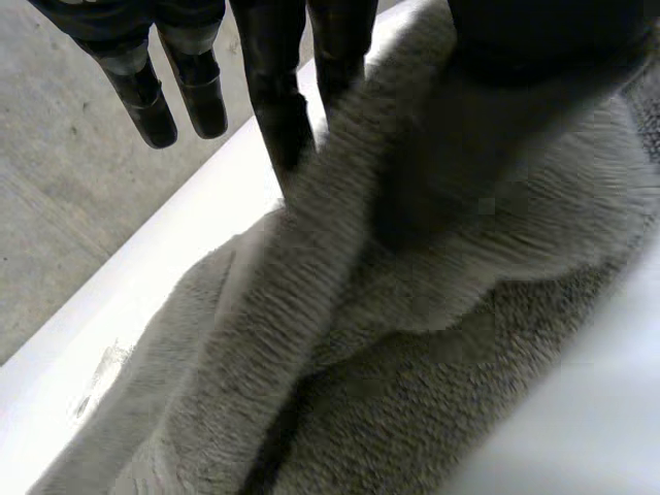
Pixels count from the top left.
what depth is the spot at pixel (173, 185) at
(in metres) Answer: 0.644
Tell me how far into the scene the spot at pixel (47, 376) sits, measured from the camera. (in metres) Answer: 0.381
I need the actual distance from the spot at pixel (97, 333) to the spot at pixel (2, 110), not the on-screen one. (in metres) Answer: 0.326
how far is it the spot at pixel (229, 191) to the spot at pixel (183, 244)
(in metres) Answer: 0.089
Estimate the camera's range to the spot at pixel (183, 244). (in metres) Answer: 0.438
How far does the camera sit from the spot at pixel (176, 184) in metres? Answer: 0.647
Please determine whether the spot at pixel (97, 333) is closer to the camera than the spot at pixel (2, 110). Return a boolean. Answer: true
